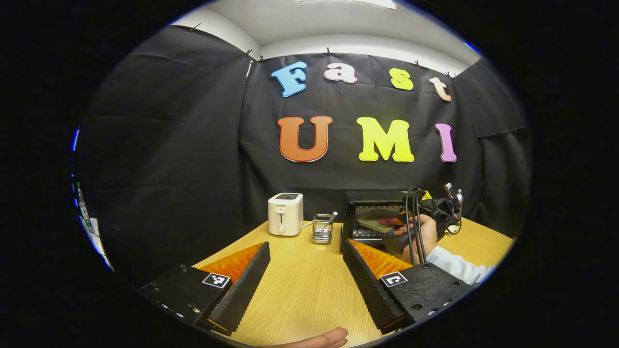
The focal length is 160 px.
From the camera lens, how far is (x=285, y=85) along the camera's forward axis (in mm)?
850

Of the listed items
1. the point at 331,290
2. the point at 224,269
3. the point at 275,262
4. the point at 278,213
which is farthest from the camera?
the point at 278,213

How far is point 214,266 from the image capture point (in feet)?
0.268

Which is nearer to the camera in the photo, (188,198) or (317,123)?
(188,198)

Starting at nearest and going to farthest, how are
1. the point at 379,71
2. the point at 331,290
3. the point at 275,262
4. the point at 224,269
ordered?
the point at 224,269, the point at 331,290, the point at 275,262, the point at 379,71

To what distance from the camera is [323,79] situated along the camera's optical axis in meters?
0.813

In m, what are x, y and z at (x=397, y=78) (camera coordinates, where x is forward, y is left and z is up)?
(0.728, -0.639, 0.795)

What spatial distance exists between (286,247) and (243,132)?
2.484ft

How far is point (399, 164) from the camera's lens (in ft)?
2.490

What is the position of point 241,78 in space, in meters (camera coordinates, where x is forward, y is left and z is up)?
(0.743, 0.432, 0.742)

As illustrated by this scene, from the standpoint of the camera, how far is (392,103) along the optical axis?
76.0 cm

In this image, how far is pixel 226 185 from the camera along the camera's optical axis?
75.9 cm

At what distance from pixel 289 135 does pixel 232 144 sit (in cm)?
33.0

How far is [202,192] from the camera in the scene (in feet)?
2.089

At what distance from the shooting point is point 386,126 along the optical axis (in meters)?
0.781

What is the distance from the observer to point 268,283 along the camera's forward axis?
26.9cm

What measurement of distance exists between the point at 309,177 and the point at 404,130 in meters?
0.658

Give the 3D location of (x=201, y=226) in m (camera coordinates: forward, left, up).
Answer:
(0.617, 0.537, -0.283)

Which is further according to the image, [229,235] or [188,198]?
[229,235]

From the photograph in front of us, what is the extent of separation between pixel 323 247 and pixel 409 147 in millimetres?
768

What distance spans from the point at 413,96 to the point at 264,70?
107.4 cm

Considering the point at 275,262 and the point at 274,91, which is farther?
the point at 274,91

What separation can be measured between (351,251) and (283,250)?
394mm
